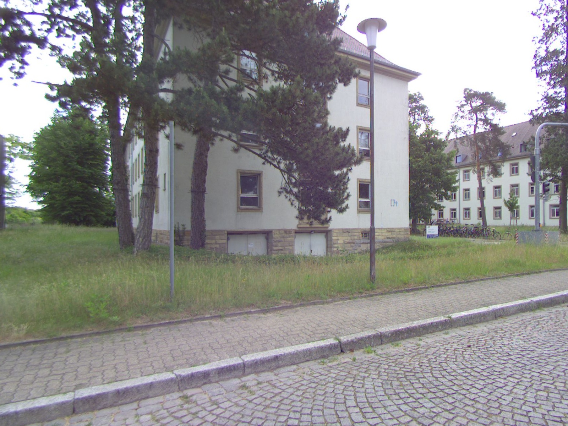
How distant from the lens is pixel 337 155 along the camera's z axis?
34.9ft

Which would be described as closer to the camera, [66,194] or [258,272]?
[258,272]

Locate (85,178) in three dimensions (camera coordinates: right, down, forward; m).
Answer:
(-24.65, -4.13, 45.09)

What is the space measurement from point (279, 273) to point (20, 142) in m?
83.3

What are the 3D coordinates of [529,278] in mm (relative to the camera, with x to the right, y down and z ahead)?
(5988, 1539, 8181)

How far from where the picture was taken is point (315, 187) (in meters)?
13.6

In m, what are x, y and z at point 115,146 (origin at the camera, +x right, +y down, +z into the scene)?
(-6.58, -2.49, 14.12)

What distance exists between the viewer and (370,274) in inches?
286

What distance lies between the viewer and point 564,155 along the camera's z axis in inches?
1052

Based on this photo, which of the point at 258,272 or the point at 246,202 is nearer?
the point at 258,272

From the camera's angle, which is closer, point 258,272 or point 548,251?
point 258,272

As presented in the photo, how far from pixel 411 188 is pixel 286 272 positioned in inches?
1287

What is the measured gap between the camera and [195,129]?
9.48 m

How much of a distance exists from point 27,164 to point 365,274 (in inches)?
2028

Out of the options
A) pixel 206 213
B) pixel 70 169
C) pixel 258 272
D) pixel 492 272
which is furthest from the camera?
pixel 70 169

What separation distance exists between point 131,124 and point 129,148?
118 feet

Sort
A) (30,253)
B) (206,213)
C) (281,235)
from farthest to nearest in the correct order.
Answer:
(281,235)
(206,213)
(30,253)

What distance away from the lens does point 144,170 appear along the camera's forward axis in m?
12.7

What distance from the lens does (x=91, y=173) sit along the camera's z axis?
46.1 m

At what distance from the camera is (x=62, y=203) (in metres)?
42.7

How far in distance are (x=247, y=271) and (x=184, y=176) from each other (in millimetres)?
12025

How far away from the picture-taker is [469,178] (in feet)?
208

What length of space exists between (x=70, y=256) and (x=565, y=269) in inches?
606
